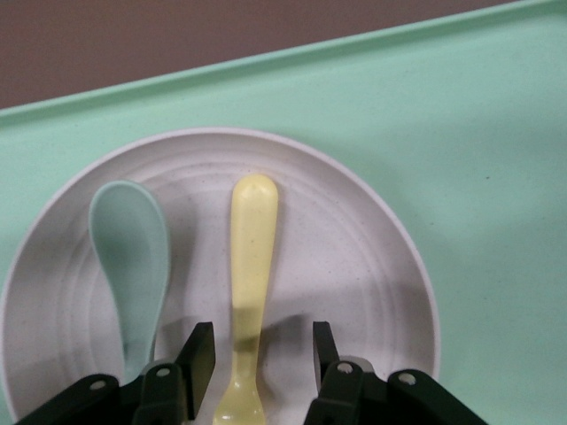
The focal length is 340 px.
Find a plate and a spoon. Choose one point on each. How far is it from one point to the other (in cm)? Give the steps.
Plate: pixel (349, 270), depth ~ 17.1 cm
Spoon: pixel (128, 230), depth ~ 15.6 cm
Difference in the image plane ~ 10.6 cm
Depth difference = 17.1 - 15.6 = 1.5 cm
Distance = sqrt(difference in the image plane**2 + depth difference**2) = sqrt(10.6**2 + 1.5**2) = 10.7 cm
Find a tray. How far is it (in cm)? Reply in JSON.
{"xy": [444, 110], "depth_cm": 16.9}
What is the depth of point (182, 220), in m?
0.170
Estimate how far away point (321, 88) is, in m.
0.169
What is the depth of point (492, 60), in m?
0.167
